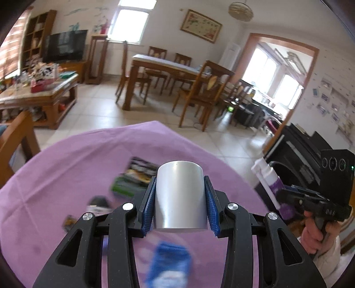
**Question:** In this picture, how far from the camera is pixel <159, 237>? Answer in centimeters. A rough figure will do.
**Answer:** about 17 centimeters

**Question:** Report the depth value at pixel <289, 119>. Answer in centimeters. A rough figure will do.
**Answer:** about 172 centimeters

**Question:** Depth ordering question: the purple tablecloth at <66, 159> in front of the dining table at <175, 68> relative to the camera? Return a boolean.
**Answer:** true

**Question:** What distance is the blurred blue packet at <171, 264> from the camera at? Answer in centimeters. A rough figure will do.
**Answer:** about 14 centimeters

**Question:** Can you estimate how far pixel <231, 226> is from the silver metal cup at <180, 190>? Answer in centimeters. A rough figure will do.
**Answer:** about 4 centimeters

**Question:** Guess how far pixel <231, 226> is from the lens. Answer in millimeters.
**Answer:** about 62 millimeters

